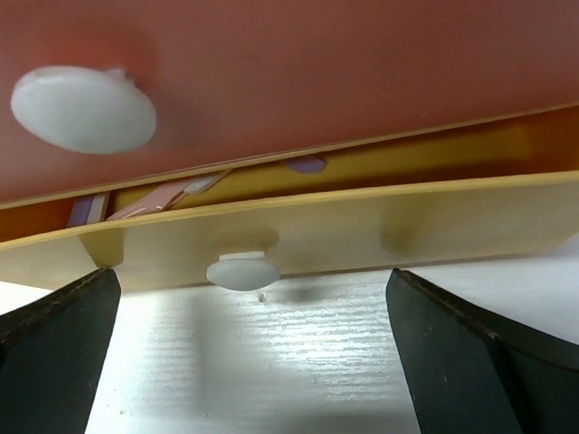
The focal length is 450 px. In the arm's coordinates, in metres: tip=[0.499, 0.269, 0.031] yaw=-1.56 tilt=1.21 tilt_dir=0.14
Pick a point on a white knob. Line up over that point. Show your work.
White knob: pixel (247, 271)
Where the gripper would land: (249, 280)
Gap right in the image ≈ 0.007 m
Gap up in the image ≈ -0.001 m
Image right, in the arm's axes = (cos(yaw), sin(yaw)) = (cos(-1.56), sin(-1.56)) = (0.011, -1.000)
Image up, in the arm's axes = (-sin(yaw), cos(yaw)) = (1.000, 0.011)
Move = gap right * image right + gap up * image up = 0.007 * (0.011, -1.000) + (-0.001) * (1.000, 0.011) = (-0.001, -0.007) m
Target = tip + move = (0.499, 0.269) + (-0.001, -0.007) = (0.498, 0.262) m
Distance to move = sqrt((-0.001)^2 + (-0.007)^2) = 0.007 m
Lined up already (within 0.02 m)? 0.007 < 0.02, so yes
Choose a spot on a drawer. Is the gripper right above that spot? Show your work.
Drawer: pixel (503, 187)
Where the gripper would land: (249, 280)
Gap right in the image ≈ 0.069 m
Gap up in the image ≈ 0.004 m
Image right, in the arm's axes = (cos(yaw), sin(yaw)) = (cos(-1.56), sin(-1.56)) = (0.011, -1.000)
Image up, in the arm's axes = (-sin(yaw), cos(yaw)) = (1.000, 0.011)
Move = gap right * image right + gap up * image up = 0.069 * (0.011, -1.000) + 0.004 * (1.000, 0.011) = (0.005, -0.069) m
Target = tip + move = (0.499, 0.269) + (0.005, -0.069) = (0.504, 0.200) m
Distance to move = sqrt(0.005^2 + (-0.069)^2) = 0.069 m
Lined up (within 0.02 m)? 0.069 >= 0.02, so no
